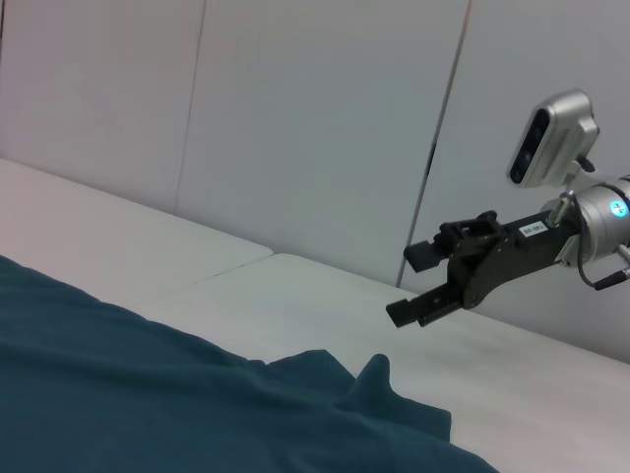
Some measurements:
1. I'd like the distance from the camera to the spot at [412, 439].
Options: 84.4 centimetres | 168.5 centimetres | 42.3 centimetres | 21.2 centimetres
42.3 centimetres
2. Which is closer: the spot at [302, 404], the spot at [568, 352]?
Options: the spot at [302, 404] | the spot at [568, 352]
the spot at [302, 404]
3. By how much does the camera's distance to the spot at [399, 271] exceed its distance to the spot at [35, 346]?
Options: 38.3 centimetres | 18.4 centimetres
38.3 centimetres
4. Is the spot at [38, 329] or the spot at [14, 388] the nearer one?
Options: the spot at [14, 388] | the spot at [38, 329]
the spot at [14, 388]
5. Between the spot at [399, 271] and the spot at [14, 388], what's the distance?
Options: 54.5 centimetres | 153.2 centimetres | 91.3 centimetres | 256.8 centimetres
54.5 centimetres
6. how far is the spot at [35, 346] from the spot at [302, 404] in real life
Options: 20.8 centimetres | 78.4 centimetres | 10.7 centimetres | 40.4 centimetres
20.8 centimetres
